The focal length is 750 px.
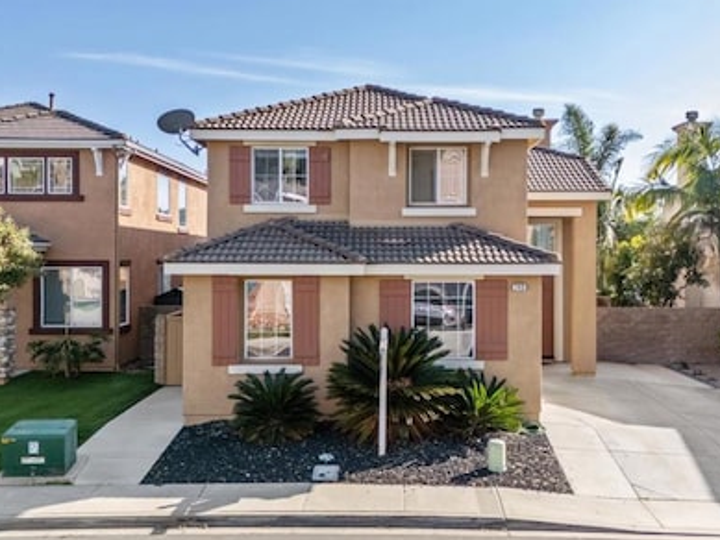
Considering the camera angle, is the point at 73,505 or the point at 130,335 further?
the point at 130,335

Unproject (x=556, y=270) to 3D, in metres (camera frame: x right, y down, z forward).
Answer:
(3.69, 0.02, 14.02)

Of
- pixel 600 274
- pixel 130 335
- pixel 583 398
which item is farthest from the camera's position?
pixel 600 274

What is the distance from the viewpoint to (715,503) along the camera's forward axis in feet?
35.1

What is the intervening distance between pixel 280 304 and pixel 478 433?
4.48 metres

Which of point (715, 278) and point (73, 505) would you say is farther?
point (715, 278)

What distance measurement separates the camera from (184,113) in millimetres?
18430

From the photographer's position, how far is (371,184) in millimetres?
16320

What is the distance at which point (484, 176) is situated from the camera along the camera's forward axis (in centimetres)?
1618

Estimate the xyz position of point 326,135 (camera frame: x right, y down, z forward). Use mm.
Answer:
(-715, -2885, 16140)

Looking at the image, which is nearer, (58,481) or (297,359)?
(58,481)

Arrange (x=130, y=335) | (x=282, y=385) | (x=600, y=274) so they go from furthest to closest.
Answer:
(x=600, y=274) → (x=130, y=335) → (x=282, y=385)

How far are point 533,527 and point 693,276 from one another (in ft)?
54.6

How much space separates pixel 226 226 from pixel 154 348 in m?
5.85

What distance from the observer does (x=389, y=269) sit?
1420cm

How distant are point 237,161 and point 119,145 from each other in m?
4.82

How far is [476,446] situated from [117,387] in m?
9.46

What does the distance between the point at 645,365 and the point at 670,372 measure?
4.02 feet

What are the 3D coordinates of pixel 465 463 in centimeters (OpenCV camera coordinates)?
(171, 314, 1211)

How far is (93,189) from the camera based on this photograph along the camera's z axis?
65.5 feet

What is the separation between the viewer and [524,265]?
1408 cm

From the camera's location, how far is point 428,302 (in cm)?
1476

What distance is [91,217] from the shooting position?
20.0 meters
